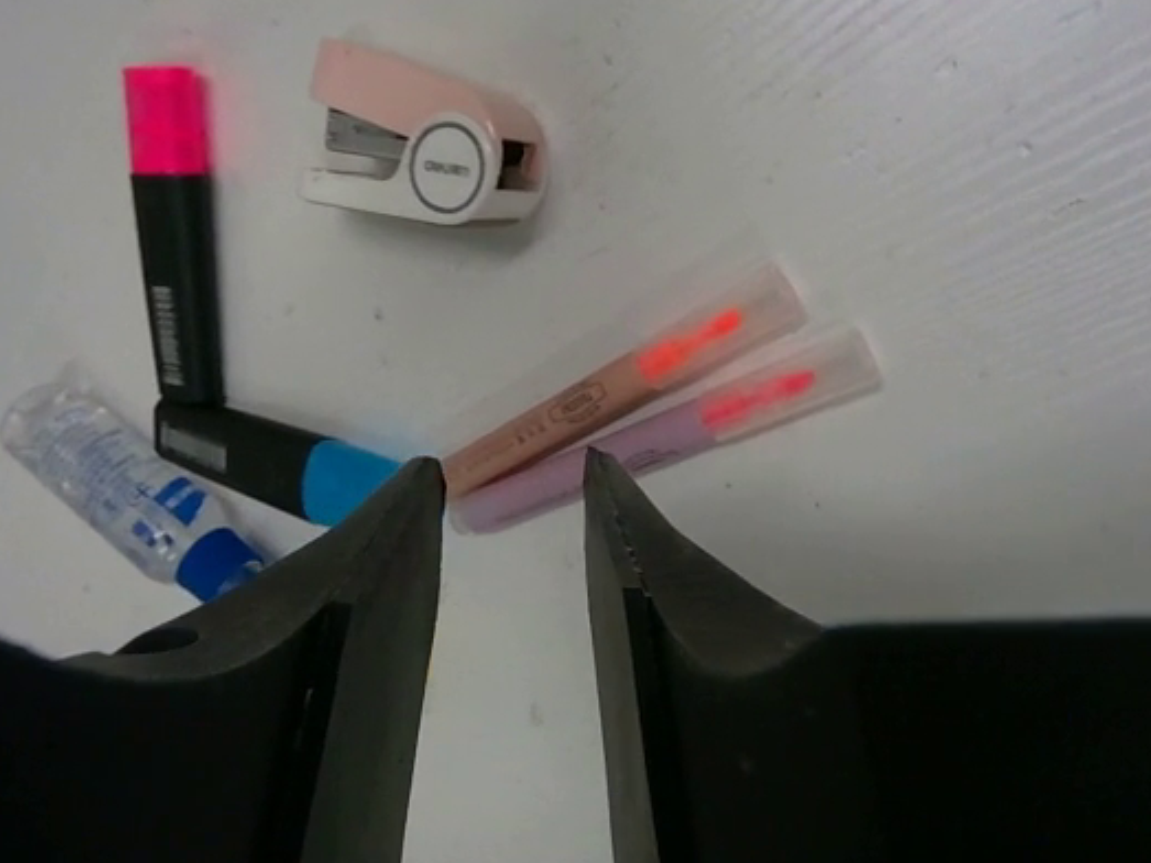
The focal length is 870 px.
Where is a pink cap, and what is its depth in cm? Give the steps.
Position in the image: (166, 97)
Endpoints: (164, 67), (168, 175)
Apparent size = √((168 − 164)² + (175 − 67)²) = 108 px
True size ≈ 3.2 cm
Depth = focal length × true size / apparent size = 870 × 3.2 / 108 = 25.8 cm
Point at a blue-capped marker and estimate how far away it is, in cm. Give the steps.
Position in the image: (311, 476)
Endpoints: (254, 498), (282, 424)
Apparent size = √((282 − 254)² + (498 − 424)²) = 79 px
True size ≈ 2.5 cm
Depth = focal length × true size / apparent size = 870 × 2.5 / 79 = 27.5 cm
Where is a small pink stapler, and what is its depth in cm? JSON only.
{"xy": [423, 146], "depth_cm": 20.4}
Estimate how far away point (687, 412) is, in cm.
20.7
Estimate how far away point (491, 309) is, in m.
0.233
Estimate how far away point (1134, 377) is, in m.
0.166
